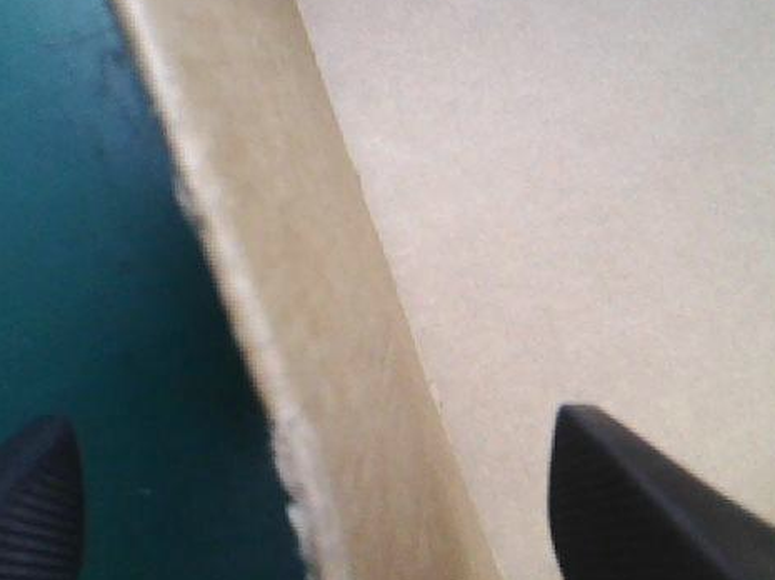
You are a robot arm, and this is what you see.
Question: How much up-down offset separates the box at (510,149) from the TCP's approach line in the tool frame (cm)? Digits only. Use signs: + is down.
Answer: -2.9

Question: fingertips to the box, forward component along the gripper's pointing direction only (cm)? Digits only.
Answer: 7.6

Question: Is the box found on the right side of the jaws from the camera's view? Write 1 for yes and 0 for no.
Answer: 1

